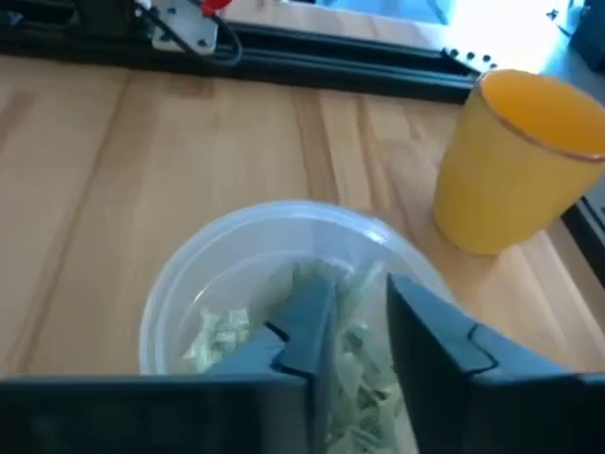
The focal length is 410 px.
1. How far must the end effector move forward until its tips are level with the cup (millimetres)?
108 mm
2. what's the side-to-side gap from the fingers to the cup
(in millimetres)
93 mm right
